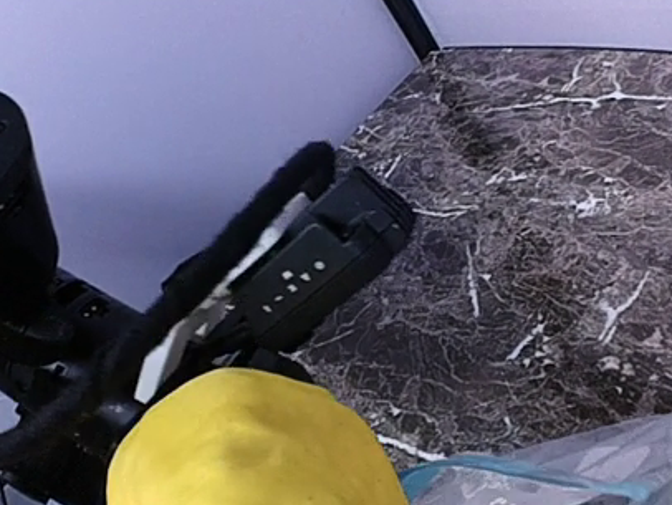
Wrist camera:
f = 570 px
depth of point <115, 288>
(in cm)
68.8 centimeters
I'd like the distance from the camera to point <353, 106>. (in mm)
840 millimeters
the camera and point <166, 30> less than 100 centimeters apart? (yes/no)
yes
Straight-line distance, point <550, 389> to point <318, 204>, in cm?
29.5 centimeters
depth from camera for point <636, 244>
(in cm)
41.2 centimeters
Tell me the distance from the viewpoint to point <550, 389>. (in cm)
37.3 centimeters
